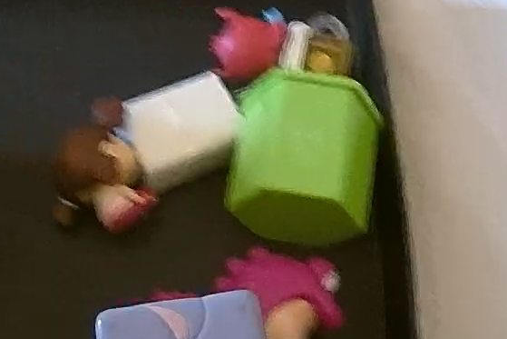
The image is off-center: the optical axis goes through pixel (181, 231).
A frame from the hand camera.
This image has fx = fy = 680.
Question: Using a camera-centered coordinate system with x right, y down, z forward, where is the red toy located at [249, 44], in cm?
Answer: (2.7, -6.6, 28.2)

